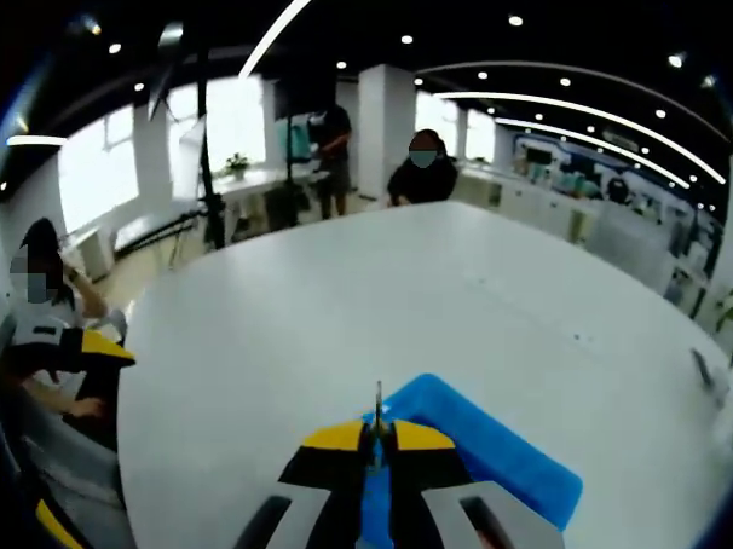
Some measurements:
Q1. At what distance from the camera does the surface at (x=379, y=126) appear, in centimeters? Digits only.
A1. 326.5

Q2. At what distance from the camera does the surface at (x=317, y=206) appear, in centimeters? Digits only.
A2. 226.4

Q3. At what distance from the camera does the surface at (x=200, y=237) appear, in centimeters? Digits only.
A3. 181.0

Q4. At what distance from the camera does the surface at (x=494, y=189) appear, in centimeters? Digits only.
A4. 274.6

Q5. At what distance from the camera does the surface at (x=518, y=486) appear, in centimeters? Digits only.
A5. 12.5

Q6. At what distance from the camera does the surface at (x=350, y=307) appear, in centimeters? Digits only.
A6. 36.8

